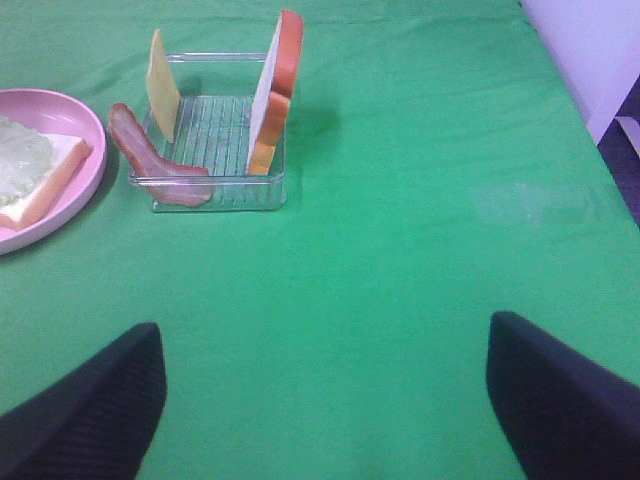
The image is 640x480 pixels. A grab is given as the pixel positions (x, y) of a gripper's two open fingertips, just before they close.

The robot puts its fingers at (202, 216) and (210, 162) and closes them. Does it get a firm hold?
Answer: Yes

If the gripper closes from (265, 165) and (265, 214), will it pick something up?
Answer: No

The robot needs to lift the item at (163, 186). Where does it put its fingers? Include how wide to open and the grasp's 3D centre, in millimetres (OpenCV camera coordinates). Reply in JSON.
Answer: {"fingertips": [[207, 208], [211, 168]], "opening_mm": 52, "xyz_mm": [-103, -32, 466]}

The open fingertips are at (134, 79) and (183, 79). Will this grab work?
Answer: Yes

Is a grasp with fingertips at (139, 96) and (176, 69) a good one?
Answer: No

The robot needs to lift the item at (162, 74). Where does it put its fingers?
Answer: [[131, 79], [185, 85]]

